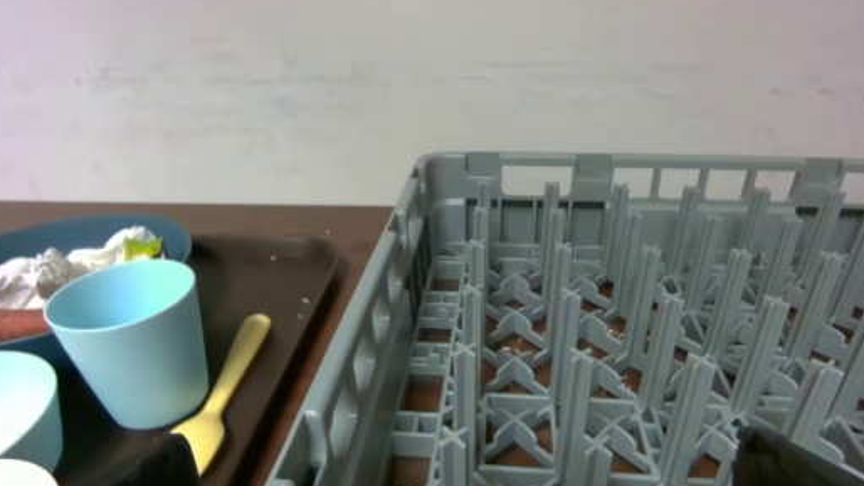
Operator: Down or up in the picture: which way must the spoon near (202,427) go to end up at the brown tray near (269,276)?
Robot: up
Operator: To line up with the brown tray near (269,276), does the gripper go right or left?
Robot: left
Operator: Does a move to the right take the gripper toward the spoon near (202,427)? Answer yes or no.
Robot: no
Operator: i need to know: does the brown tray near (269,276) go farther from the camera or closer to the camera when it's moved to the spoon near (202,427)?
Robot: closer
